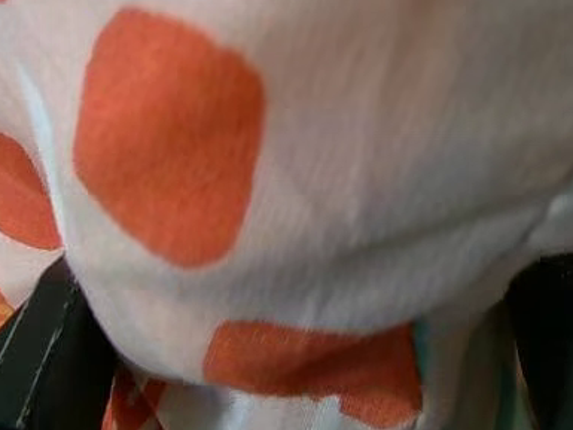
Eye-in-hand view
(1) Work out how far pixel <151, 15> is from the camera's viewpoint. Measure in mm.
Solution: about 54 millimeters
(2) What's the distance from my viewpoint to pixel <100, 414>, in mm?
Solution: about 90 millimeters
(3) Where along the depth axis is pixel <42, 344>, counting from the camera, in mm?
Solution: about 76 millimeters
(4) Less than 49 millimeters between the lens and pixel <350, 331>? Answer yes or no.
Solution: no
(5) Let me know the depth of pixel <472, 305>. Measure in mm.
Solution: about 72 millimeters
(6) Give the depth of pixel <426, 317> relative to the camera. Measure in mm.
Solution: about 68 millimeters
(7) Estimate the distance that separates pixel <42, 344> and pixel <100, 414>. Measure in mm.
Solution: about 19 millimeters
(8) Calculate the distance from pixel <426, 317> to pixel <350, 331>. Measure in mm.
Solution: about 9 millimeters
